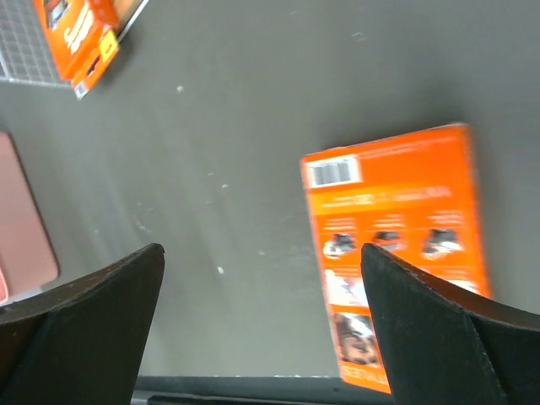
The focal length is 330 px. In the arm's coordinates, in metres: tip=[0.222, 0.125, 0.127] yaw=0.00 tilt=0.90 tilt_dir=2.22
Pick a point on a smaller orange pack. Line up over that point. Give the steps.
Smaller orange pack: pixel (79, 27)
Where the gripper would land: (345, 215)
Gap right in the image ≈ -0.291 m
Gap up in the image ≈ 0.160 m
Image right, in the arm's axes = (cos(yaw), sin(yaw)) = (cos(0.00), sin(0.00)) = (1.000, 0.000)
Image up, in the arm's axes = (-sin(yaw), cos(yaw)) = (0.000, 1.000)
Move = gap right · image right + gap up · image up = -0.291 · (1.000, 0.000) + 0.160 · (0.000, 1.000) = (-0.291, 0.160) m
Goal = tip + move = (0.222, 0.125) + (-0.291, 0.160) = (-0.069, 0.285) m
Distance to move = √((-0.291)² + 0.160²) = 0.332 m
Lined up before moving (within 0.02 m)? 0.332 ≥ 0.02, so no
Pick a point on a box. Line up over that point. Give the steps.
Box: pixel (400, 193)
Where the gripper would land: (345, 215)
Gap right in the image ≈ 0.034 m
Gap up in the image ≈ 0.018 m
Image right, in the arm's axes = (cos(yaw), sin(yaw)) = (cos(0.00), sin(0.00)) = (1.000, 0.000)
Image up, in the arm's axes = (-sin(yaw), cos(yaw)) = (0.000, 1.000)
Move = gap right · image right + gap up · image up = 0.034 · (1.000, 0.000) + 0.018 · (0.000, 1.000) = (0.034, 0.018) m
Goal = tip + move = (0.222, 0.125) + (0.034, 0.018) = (0.256, 0.143) m
Distance to move = √(0.034² + 0.018²) = 0.038 m
Lined up before moving (within 0.02 m)? 0.038 ≥ 0.02, so no
